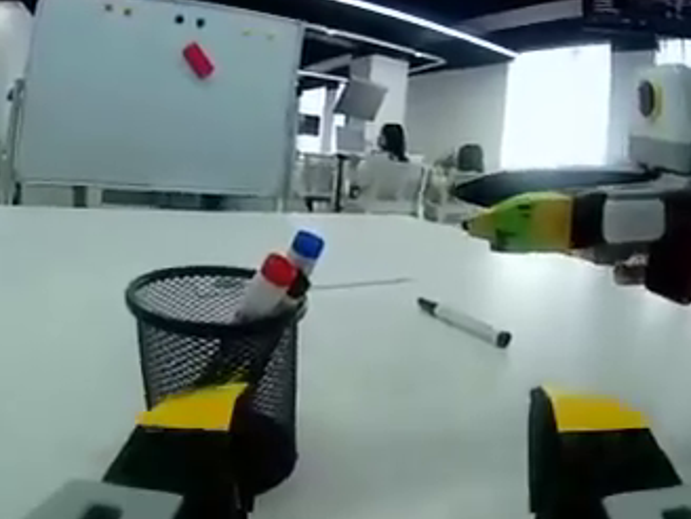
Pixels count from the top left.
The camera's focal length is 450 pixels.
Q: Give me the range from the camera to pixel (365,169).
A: Approximately 347.3 centimetres.
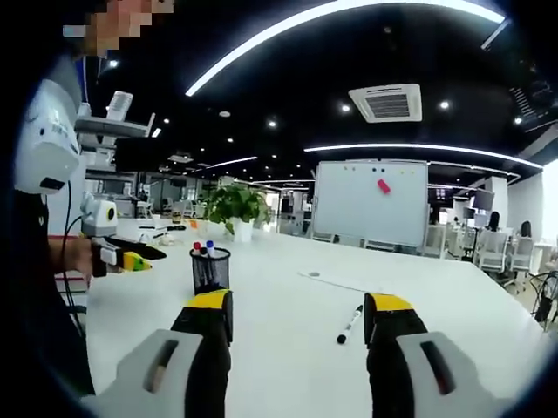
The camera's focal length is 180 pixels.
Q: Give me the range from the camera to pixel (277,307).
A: Approximately 33.8 centimetres.
